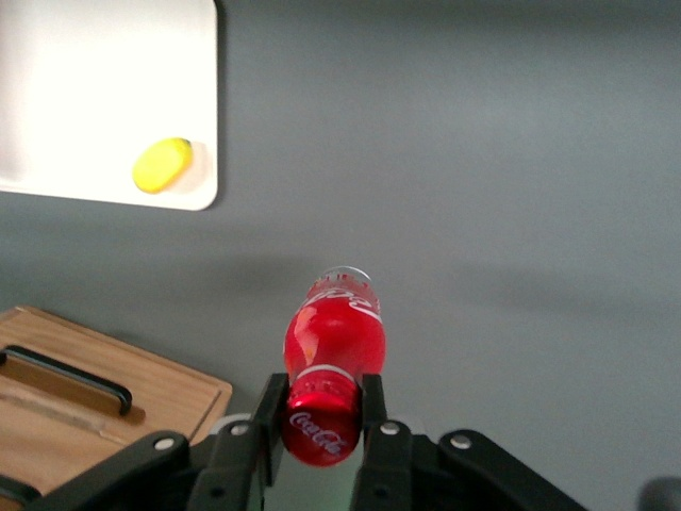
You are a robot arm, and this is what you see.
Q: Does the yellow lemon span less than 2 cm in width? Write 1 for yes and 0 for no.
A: 0
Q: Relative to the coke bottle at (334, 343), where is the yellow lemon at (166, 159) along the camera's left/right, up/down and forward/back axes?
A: Left 20.7 cm, up 15.1 cm and forward 31.2 cm.
